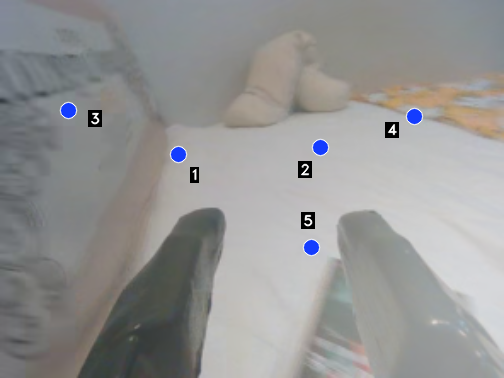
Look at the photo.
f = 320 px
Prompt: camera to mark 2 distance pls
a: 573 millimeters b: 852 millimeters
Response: b

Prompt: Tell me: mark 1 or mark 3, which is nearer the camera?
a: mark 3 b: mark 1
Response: a

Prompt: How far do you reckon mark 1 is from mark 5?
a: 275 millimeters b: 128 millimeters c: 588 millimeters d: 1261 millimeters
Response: c

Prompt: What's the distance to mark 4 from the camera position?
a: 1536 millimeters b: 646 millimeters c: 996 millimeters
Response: c

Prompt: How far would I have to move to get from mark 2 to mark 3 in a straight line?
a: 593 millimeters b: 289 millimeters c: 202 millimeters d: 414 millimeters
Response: a

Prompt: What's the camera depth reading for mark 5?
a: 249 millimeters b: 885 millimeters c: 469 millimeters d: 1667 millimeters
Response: c

